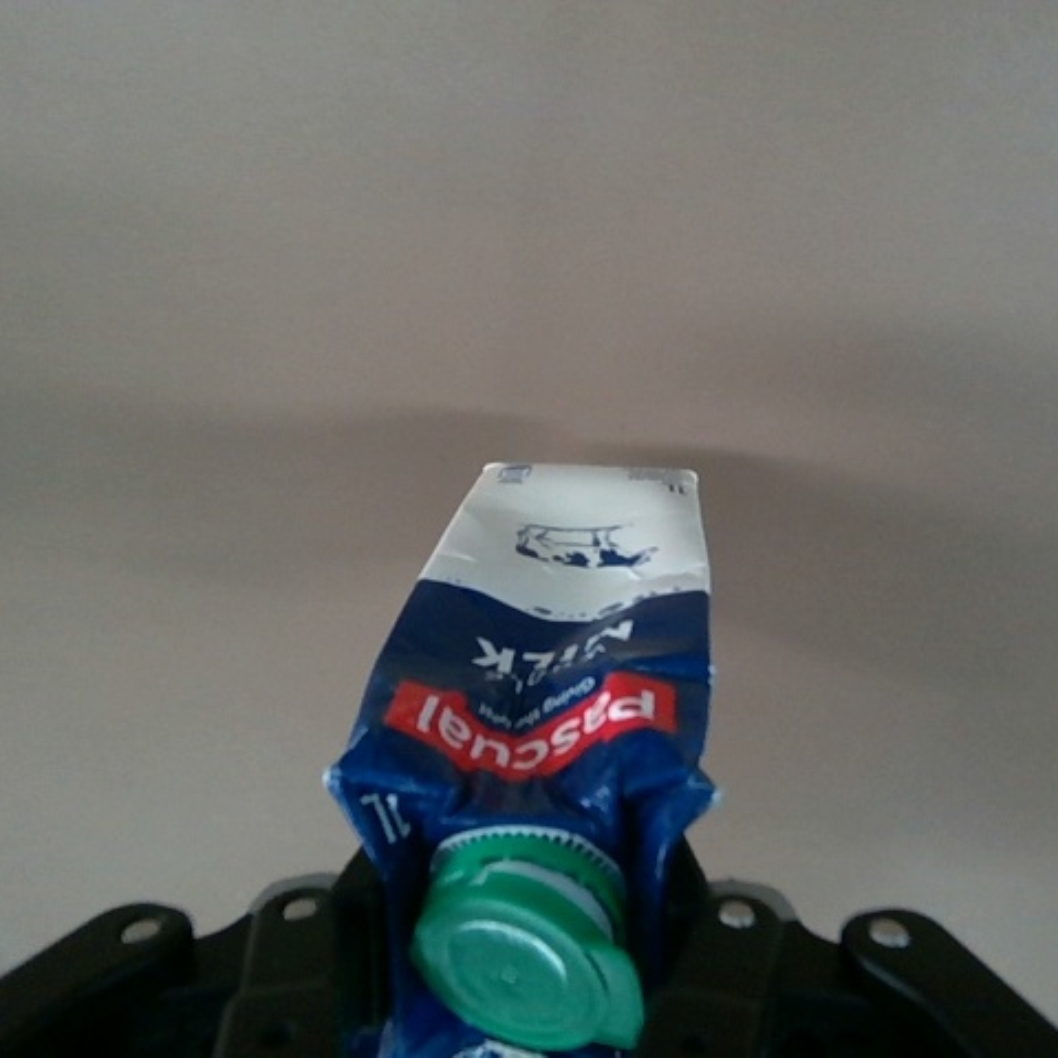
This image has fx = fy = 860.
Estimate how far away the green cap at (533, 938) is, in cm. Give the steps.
Real span ≈ 3.1 cm
Opposite edges: (415, 938), (622, 938)
Span in pixels = 622 - 415 = 207 px
Distance = focal length × real span / span in pixels = 860 × 3.1 / 207 = 12.9 cm
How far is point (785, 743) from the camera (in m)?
0.466
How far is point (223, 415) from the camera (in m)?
0.394
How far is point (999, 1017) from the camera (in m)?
0.094
